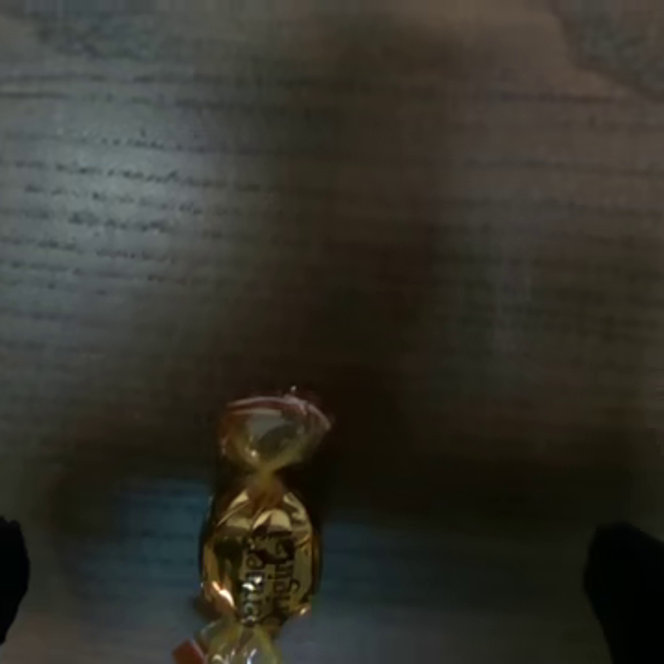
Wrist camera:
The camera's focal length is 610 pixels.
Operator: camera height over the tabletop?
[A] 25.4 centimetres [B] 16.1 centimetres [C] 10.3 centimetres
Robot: C
